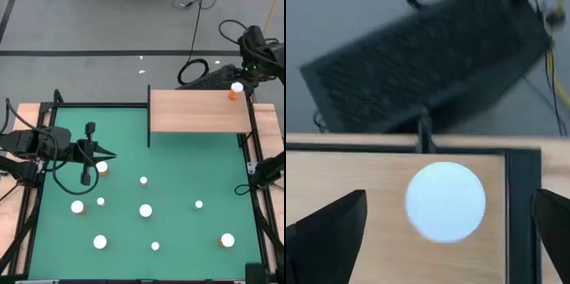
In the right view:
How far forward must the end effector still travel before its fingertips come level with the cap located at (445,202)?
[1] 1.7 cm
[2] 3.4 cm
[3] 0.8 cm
2
